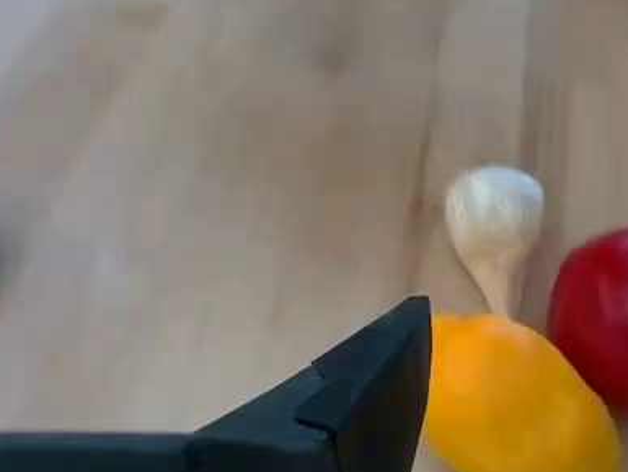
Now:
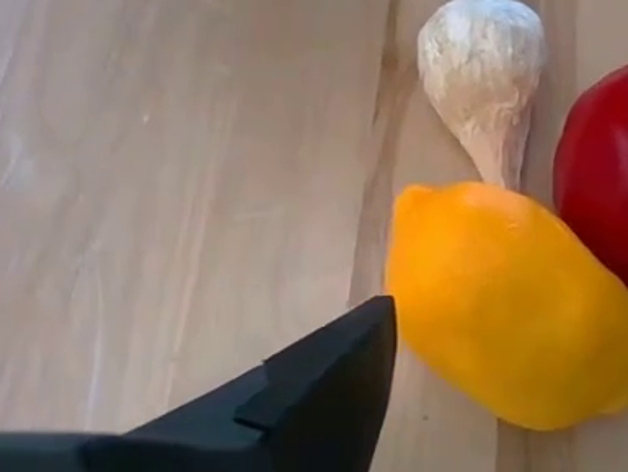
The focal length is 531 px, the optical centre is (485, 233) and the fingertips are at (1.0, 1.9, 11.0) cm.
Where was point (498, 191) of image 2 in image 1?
[509, 323]
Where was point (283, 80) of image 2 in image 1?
[329, 213]
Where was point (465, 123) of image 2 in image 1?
[481, 264]
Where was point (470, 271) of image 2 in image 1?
[487, 386]
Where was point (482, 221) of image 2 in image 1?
[496, 346]
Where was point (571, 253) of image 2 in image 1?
[564, 377]
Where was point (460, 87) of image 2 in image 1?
[480, 237]
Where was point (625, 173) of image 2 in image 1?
[606, 315]
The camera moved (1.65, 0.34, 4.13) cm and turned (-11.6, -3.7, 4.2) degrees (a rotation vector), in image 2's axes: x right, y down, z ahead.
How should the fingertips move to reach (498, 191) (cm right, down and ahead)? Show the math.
Same point in image 1: (509, 323)
Lens distortion: small
With the camera's turn undone = (509, 323) rotated by (11.6, 3.7, -4.2) degrees = (546, 212)
Shift in x = 546 - 498 = 48 px
Pixels from centre = 546 - 485 = 61 px
Depth = (focal length * move right - pixels from centre * move ahead) / shift = (531 * 1.65 - 61 * 4.13) / 48 = (876.15 - 251.93) / 48 = 624.22 / 48 = 13.0 cm
Right of the camera = (x - centre x) * depth / focal length = (498 - 485) * 13.0 / 531 = 0.3 cm
Down from the camera = (y - centre y) * depth / focal length = (191 - 233) * 13.0 / 531 = -1.0 cm
From the fingertips = (right, down, depth) - fingertips = (0.3, -1.0, 13.0) - (1.0, 1.9, 11.0) = (-0.7, -2.9, 2.0) cm
Between the fingers? no
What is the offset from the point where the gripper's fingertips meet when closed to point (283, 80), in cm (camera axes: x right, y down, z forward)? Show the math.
Same point in image 1: (329, 213)
Lens distortion: small
With the camera's turn undone = (329, 213) rotated by (11.6, 3.7, -4.2) degrees = (357, 115)
Shift in x = 357 - 283 = 74 px
Pixels from centre = 357 - 485 = -128 px
Depth = (focal length * move right - pixels from centre * move ahead) / shift = (531 * 1.65 - (-128) * 4.13) / 74 = (876.15 - (-528.64)) / 74 = 1404.79 / 74 = 19.0 cm
Right of the camera = (x - centre x) * depth / focal length = (283 - 485) * 19.0 / 531 = -7.2 cm
Down from the camera = (y - centre y) * depth / focal length = (80 - 233) * 19.0 / 531 = -5.5 cm
From the fingertips = (right, down, depth) - fingertips = (-7.2, -5.5, 19.0) - (1.0, 1.9, 11.0) = (-8.2, -7.4, 8.0) cm
Between the fingers? no
